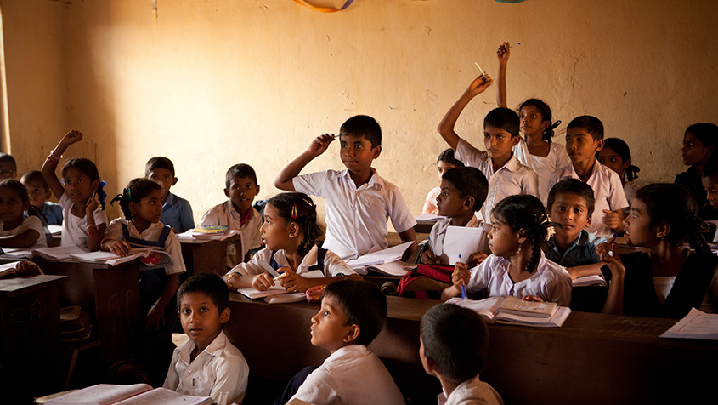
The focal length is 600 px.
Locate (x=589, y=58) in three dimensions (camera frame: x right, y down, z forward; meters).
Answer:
(1.79, -1.12, 4.69)

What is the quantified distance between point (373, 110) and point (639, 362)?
4146 millimetres

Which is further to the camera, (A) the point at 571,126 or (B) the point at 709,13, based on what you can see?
(B) the point at 709,13

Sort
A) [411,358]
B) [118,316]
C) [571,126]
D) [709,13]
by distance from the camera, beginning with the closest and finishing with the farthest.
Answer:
[411,358] → [118,316] → [571,126] → [709,13]

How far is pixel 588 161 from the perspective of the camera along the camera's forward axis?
3.42 metres

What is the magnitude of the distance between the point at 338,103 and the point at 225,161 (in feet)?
4.42

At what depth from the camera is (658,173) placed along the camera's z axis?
181 inches

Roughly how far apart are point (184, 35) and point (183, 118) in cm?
83

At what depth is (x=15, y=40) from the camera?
601cm

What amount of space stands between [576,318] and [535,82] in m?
3.45

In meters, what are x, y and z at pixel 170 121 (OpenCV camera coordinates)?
(-1.96, -0.84, 6.27)

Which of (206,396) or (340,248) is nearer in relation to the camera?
(206,396)

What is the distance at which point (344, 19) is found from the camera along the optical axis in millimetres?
5469

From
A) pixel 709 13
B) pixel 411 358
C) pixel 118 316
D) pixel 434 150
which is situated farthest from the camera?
pixel 434 150

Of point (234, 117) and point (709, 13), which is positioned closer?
point (709, 13)

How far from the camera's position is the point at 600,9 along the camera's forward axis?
15.2 feet

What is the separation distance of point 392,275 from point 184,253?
4.67 ft

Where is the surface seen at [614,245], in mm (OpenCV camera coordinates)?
(895, 150, 2107)

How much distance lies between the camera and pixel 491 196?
3.26m

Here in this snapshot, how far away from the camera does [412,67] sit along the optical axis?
529 centimetres

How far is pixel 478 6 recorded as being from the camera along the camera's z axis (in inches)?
196

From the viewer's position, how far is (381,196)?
309 cm

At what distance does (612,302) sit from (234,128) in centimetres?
463
